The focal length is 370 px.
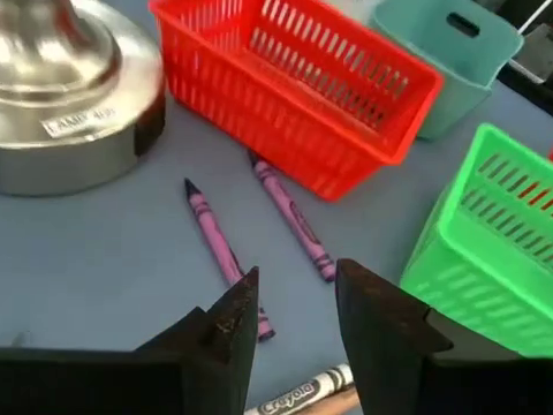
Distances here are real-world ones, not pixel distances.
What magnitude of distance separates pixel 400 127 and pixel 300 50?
101mm

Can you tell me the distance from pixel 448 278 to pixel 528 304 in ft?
0.099

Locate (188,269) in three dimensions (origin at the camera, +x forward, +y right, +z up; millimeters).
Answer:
(172, -41, -29)

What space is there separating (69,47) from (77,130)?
0.130ft

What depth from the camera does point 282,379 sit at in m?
0.158

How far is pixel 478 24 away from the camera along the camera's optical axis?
349 mm

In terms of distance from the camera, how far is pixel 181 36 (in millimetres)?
186

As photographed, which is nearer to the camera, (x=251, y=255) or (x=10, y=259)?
(x=10, y=259)

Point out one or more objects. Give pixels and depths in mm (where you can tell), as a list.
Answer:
- red tray (285, 80)
- white crayon (303, 397): 149 mm

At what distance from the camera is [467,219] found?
25.3cm

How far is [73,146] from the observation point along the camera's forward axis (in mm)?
153

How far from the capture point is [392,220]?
234 mm

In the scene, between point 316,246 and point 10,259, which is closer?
point 10,259

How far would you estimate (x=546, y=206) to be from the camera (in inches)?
9.11

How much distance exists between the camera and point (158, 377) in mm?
35

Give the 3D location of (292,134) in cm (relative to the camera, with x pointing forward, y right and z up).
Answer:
(19.6, 0.8, 3.8)

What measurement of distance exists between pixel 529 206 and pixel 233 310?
0.232 metres

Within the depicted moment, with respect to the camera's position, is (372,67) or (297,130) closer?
(297,130)
